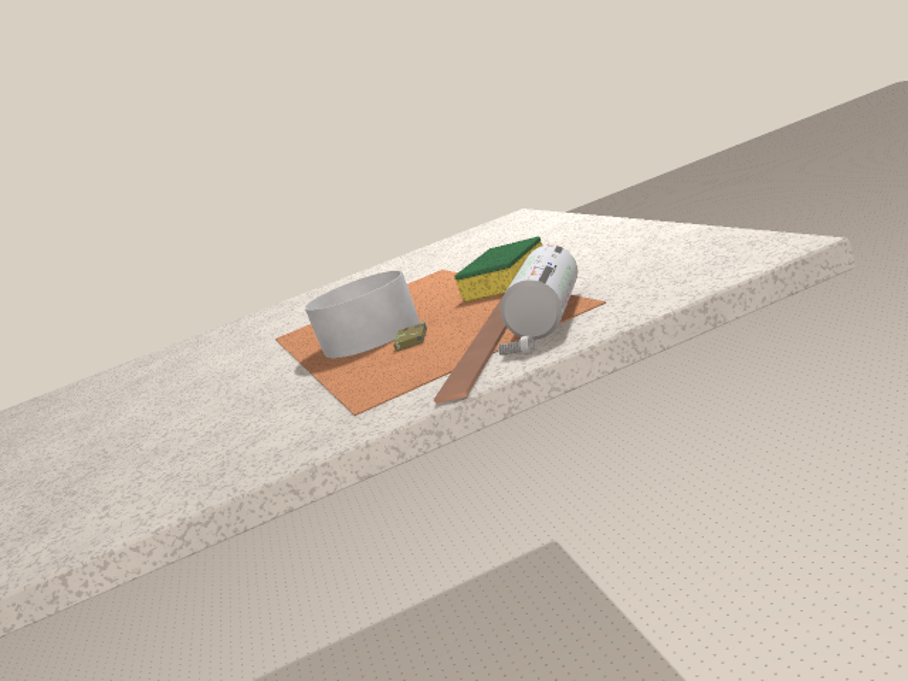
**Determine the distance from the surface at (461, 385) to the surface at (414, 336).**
Roughly 18.8 cm

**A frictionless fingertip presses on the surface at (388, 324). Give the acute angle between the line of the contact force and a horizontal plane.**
Roughly 1°

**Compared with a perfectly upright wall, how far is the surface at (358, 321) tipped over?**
Roughly 1°

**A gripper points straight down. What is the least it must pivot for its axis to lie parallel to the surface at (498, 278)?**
Roughly 1°

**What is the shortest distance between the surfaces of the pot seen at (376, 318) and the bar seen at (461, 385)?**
Roughly 10.0 cm

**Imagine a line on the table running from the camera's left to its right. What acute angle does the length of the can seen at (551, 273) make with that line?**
Roughly 76°

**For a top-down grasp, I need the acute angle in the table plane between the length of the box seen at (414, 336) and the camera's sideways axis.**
Roughly 87°

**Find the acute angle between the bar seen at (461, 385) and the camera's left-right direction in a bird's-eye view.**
Roughly 75°

